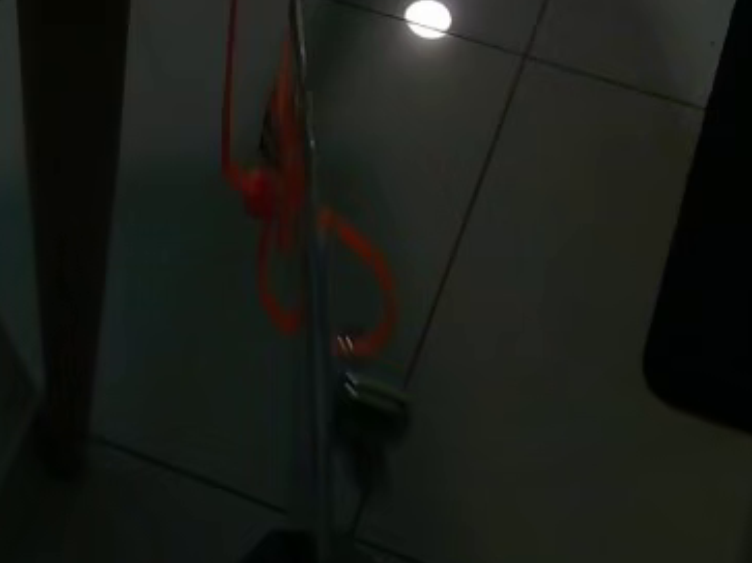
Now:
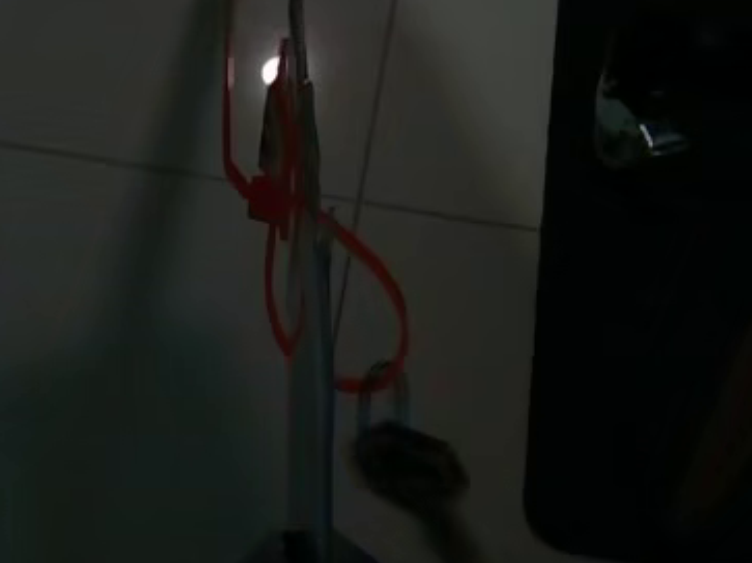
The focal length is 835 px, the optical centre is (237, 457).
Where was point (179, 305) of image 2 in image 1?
[336, 125]
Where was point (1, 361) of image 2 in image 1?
[159, 153]
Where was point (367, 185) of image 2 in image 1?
[538, 39]
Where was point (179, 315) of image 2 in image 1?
[334, 135]
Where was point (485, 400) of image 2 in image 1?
[622, 257]
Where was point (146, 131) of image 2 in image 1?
out of view
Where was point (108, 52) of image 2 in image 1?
out of view
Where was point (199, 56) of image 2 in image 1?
out of view
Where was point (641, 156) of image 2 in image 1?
out of view
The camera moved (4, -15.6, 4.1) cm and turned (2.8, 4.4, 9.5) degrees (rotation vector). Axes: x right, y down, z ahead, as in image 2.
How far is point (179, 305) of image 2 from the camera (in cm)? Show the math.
In image 1: (336, 125)
Lens distortion: small
With the camera's turn undone = (336, 125) rotated by (-2.8, -4.4, -9.5) degrees = (219, 166)
Shift in y = 166 - 305 = -139 px
Pixels from centre = 166 - 457 = -291 px
Depth = (focal length * move down - pixels from centre * move ahead) / shift = (835 * (-15.6) - (-291) * 4.1) / (-139) = (-13026 - (-1193.1)) / (-139) = -11832.9 / (-139) = 85.1 cm
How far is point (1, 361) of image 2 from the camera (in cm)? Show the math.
In image 1: (159, 153)
Lens distortion: small
With the camera's turn undone = (159, 153) rotated by (-2.8, -4.4, -9.5) degrees = (50, 217)
Shift in y = 217 - 361 = -144 px
Pixels from centre = 217 - 457 = -240 px
Depth = (focal length * move down - pixels from centre * move ahead) / shift = (835 * (-15.6) - (-240) * 4.1) / (-144) = (-13026 - (-984)) / (-144) = -12042 / (-144) = 83.6 cm
